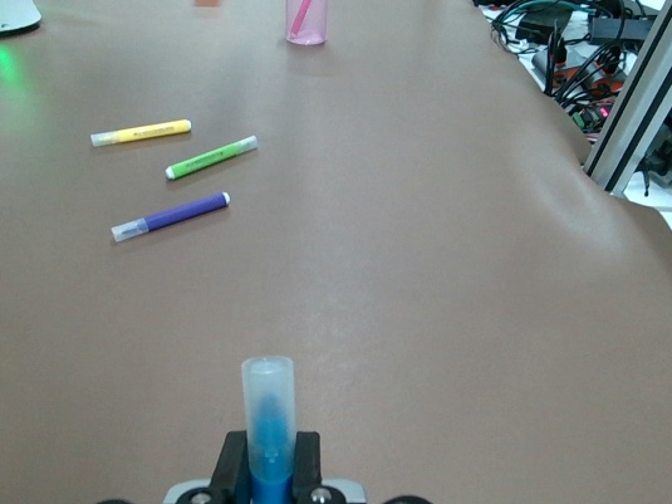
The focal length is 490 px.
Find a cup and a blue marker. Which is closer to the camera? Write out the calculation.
Cup: at (297, 20), depth ≈ 90.8 cm
Blue marker: at (266, 375), depth ≈ 14.3 cm
Comparison: 14.3 < 90.8
Answer: blue marker
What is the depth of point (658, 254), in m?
0.515
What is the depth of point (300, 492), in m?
0.123
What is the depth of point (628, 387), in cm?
39.2
